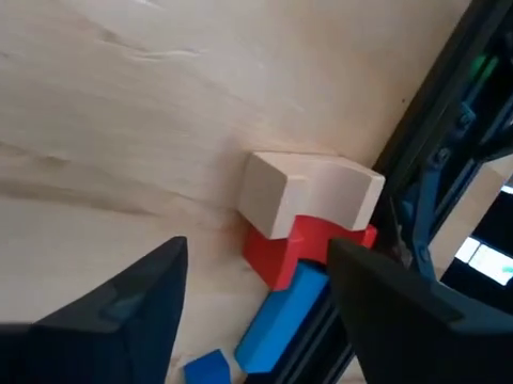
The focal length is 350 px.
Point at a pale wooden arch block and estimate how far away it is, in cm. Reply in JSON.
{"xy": [317, 186], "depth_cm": 16.0}
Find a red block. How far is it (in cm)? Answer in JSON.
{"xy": [271, 255], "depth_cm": 17.2}
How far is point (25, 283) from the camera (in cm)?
14.2
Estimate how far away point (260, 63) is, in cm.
14.3
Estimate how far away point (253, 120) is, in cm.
15.4
